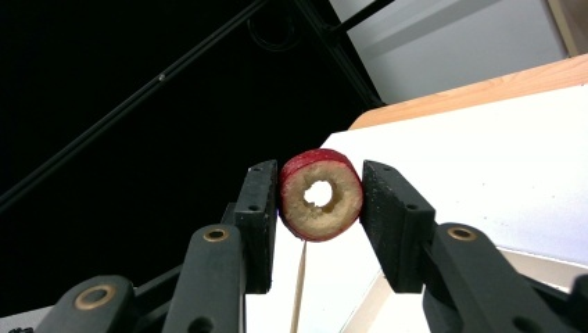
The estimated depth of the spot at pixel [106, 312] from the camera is 5 cm.
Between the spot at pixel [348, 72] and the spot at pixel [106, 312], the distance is 151 cm.
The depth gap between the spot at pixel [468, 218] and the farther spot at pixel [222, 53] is 96 cm.
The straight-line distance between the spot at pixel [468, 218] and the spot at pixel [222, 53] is 117 cm.
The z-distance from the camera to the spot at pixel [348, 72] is 145 cm.
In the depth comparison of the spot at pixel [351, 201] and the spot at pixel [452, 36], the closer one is the spot at pixel [351, 201].
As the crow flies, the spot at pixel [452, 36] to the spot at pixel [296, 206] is 154 cm.
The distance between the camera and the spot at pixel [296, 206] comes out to 9 cm.
